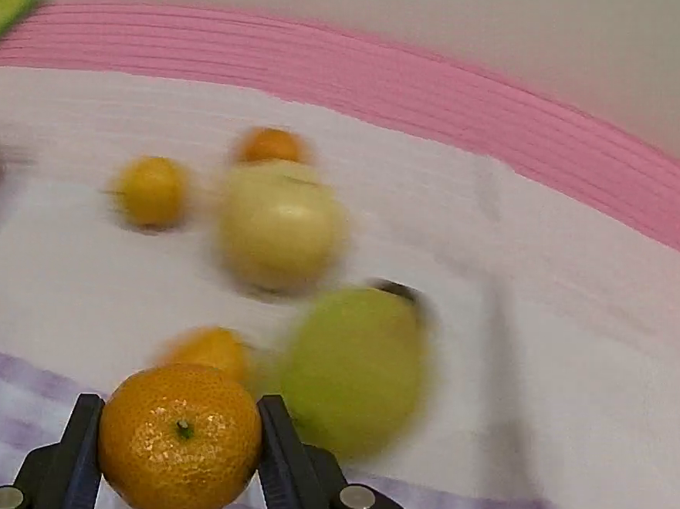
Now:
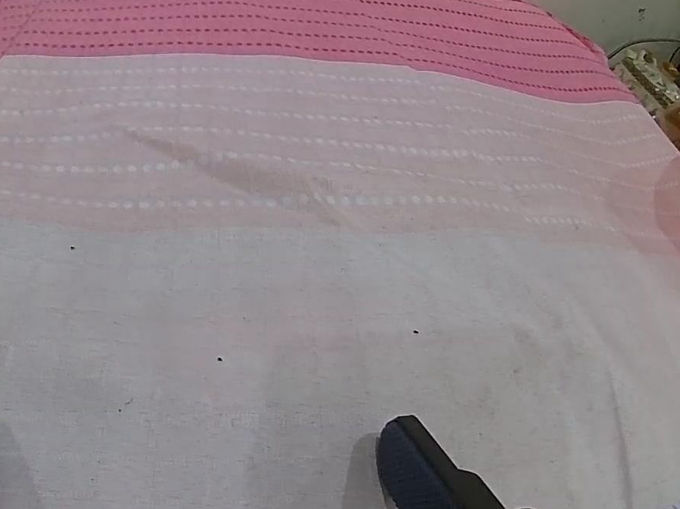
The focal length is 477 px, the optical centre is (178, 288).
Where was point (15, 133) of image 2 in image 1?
[523, 237]
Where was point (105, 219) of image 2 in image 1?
[583, 324]
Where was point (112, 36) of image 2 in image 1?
[540, 165]
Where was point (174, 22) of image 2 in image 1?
[568, 166]
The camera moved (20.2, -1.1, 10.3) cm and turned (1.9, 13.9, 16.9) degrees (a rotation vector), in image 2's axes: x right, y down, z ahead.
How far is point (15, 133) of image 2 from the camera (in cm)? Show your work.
In image 1: (523, 237)
Lens distortion: too large to triangulate
Estimated depth ≈ 18.0 cm
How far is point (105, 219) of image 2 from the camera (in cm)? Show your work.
In image 1: (583, 324)
Lens distortion: too large to triangulate
Estimated depth ≈ 15.0 cm
